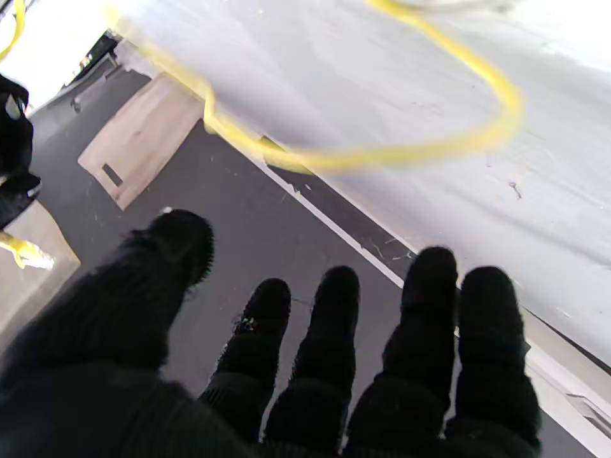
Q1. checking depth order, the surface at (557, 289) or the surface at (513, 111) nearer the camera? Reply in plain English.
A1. In the comparison between the surface at (557, 289) and the surface at (513, 111), the closer to the camera is the surface at (513, 111).

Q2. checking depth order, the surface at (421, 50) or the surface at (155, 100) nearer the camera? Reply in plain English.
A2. In the comparison between the surface at (421, 50) and the surface at (155, 100), the closer to the camera is the surface at (421, 50).

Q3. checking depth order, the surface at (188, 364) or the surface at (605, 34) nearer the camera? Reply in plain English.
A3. In the comparison between the surface at (188, 364) and the surface at (605, 34), the closer to the camera is the surface at (605, 34).

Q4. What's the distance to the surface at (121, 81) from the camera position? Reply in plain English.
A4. The photo places the surface at (121, 81) at a depth of 92.1 centimetres.

